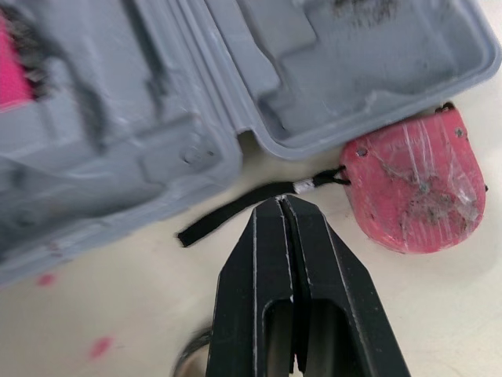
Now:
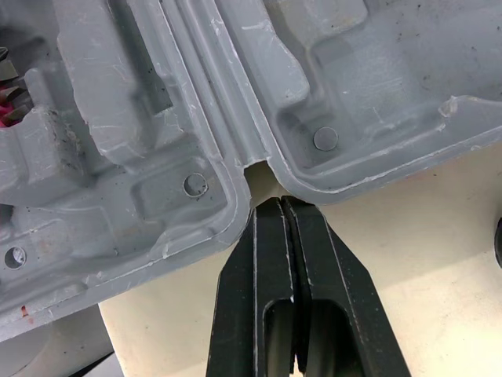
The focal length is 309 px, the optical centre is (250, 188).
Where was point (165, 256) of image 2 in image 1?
moved
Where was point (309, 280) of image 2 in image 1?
on the gripper
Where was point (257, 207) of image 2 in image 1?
on the gripper
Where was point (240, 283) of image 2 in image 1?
on the gripper
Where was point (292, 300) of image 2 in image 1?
on the gripper
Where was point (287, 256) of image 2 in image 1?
on the gripper
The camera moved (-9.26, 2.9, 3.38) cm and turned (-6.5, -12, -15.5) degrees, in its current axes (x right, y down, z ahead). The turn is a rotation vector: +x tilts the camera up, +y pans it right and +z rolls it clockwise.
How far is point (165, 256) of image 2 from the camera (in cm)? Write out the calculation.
In image 1: it moved, so can't triangulate
Depth by eye ≈ 8.8 cm
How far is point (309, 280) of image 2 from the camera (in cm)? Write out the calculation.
In image 1: it moves with the camera, so can't triangulate
Depth by eye ≈ 6.0 cm
